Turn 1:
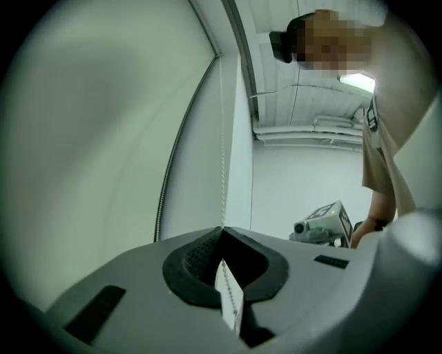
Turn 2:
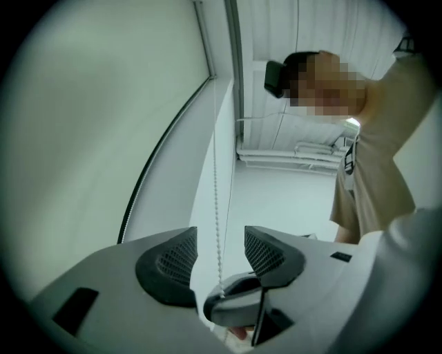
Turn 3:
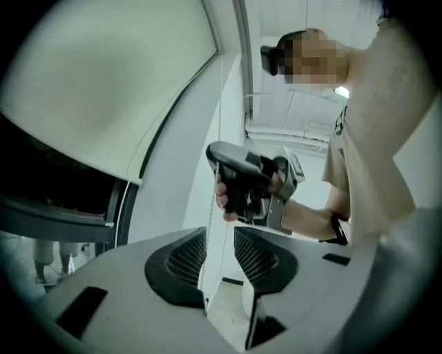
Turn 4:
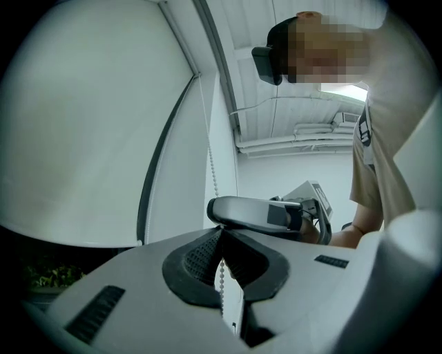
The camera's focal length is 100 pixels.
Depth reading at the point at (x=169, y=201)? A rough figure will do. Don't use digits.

Thirty-four centimetres.

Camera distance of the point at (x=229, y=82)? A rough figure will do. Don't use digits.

One hundred twelve centimetres.

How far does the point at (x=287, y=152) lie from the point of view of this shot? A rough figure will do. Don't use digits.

One hundred ninety-six centimetres.

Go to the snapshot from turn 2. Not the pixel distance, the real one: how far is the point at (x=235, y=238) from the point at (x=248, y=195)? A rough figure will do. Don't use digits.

Seventy-nine centimetres.

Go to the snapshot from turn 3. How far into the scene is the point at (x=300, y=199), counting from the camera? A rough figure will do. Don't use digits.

One hundred sixty-four centimetres.

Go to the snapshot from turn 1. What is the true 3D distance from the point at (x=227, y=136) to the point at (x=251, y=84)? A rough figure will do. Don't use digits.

One hundred fifty-nine centimetres.

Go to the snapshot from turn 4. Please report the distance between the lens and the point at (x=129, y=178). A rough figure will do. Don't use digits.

Twenty-five centimetres.

